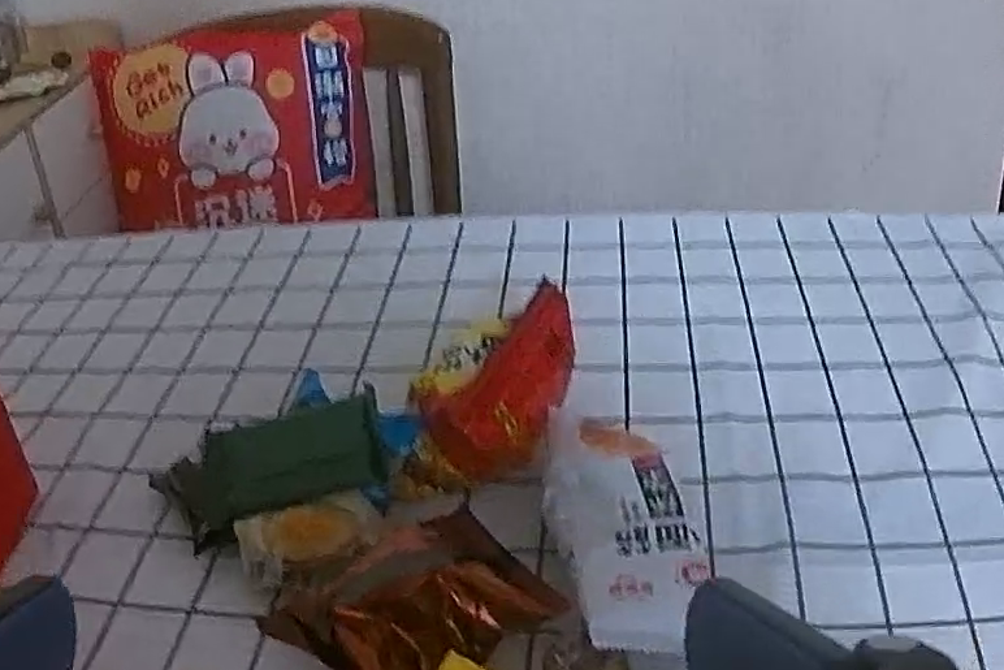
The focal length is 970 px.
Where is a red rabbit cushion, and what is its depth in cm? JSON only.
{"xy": [233, 138], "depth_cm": 118.5}
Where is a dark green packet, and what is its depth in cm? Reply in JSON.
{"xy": [291, 463], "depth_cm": 43.2}
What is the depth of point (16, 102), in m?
1.097
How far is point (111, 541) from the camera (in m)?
0.470
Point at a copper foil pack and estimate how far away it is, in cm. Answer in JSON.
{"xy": [428, 606], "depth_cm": 35.6}
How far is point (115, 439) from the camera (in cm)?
54.2
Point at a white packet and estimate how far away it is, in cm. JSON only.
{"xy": [636, 535], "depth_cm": 37.1}
